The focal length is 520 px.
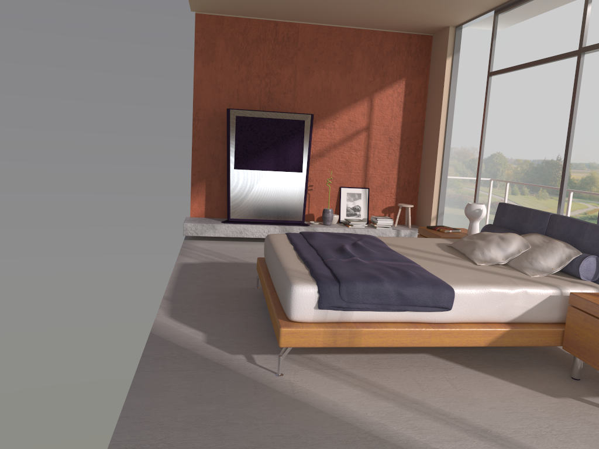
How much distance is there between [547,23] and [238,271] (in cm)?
2113

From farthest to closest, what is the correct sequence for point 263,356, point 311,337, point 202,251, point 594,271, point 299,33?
point 299,33, point 202,251, point 594,271, point 263,356, point 311,337

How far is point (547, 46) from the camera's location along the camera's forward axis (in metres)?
21.6

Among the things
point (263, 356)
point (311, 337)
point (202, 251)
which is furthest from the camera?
point (202, 251)

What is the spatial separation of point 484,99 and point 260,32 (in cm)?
1816

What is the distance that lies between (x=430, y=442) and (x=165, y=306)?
2575 mm

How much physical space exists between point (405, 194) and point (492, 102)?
1704 cm

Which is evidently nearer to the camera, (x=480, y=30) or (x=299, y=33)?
(x=299, y=33)

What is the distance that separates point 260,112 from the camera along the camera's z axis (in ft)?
23.5

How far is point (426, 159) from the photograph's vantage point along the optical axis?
784 centimetres

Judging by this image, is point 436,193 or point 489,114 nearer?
point 436,193

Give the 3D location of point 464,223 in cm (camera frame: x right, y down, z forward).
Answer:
(763, -4, 2404)

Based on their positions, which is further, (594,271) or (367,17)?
(367,17)

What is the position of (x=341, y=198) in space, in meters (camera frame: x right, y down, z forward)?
(0.65, -0.40, 7.90)

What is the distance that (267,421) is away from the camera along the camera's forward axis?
2655 mm

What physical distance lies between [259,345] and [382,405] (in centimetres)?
107

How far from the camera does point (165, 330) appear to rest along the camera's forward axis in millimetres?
3845

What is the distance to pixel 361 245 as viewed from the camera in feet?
13.9

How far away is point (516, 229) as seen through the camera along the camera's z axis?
481 centimetres

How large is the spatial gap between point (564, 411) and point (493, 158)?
856 inches

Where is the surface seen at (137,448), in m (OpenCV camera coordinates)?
(-0.74, 1.02, 2.36)

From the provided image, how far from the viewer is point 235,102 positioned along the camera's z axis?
7.49 m

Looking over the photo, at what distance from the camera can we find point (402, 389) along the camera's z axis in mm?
3100
